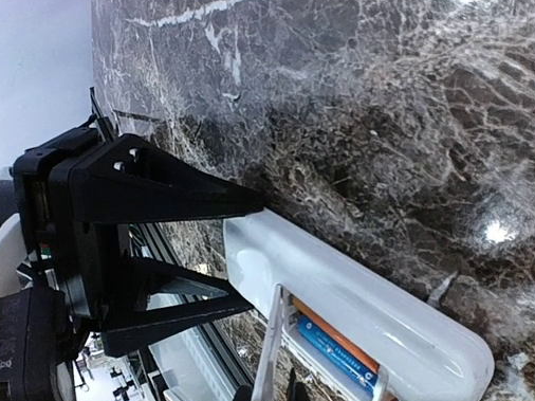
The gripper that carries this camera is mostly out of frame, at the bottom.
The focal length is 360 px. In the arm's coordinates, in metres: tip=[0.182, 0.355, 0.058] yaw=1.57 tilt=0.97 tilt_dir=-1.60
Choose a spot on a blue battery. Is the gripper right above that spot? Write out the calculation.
Blue battery: pixel (319, 340)
Where the gripper would land: (345, 355)
Offset right in the image ≈ -0.013 m
Offset up in the image ≈ -0.004 m
Image right, in the arm's axes = (cos(yaw), sin(yaw)) = (cos(1.57), sin(1.57)) = (0.001, 1.000)
Image up, in the arm's axes = (-sin(yaw), cos(yaw)) = (-1.000, 0.001)
Move = offset right * image right + offset up * image up = -0.013 * (0.001, 1.000) + (-0.004) * (-1.000, 0.001) = (0.004, -0.013) m
Target = tip + move = (0.182, 0.355) + (0.004, -0.013) = (0.186, 0.342) m
Length of the move = sqrt(0.004^2 + (-0.013)^2) = 0.014 m
Lined up (within 0.02 m)? 0.014 < 0.02, so yes
